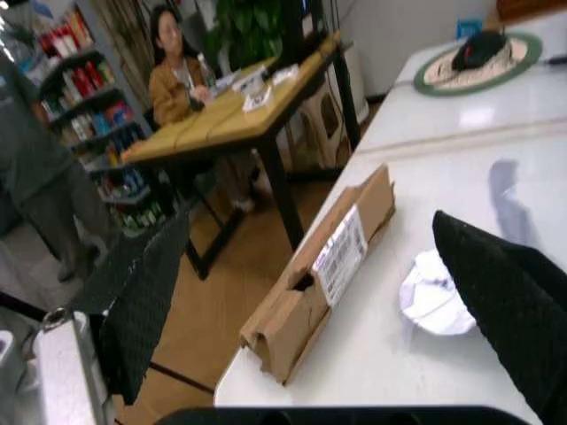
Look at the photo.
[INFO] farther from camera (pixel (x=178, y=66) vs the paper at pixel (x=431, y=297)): pixel (x=178, y=66)
